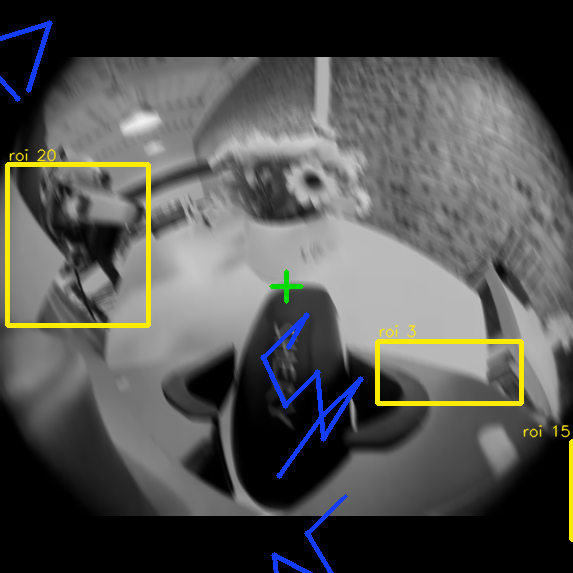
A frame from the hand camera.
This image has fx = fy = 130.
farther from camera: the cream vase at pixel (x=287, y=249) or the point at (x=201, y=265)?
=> the point at (x=201, y=265)
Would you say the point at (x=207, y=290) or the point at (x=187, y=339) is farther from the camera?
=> the point at (x=207, y=290)
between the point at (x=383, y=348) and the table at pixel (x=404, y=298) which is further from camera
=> the table at pixel (x=404, y=298)
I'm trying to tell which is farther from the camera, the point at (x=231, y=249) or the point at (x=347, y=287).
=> the point at (x=231, y=249)
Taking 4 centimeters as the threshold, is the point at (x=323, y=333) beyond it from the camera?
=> yes
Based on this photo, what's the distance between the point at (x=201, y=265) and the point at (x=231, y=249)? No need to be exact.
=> 6 centimeters
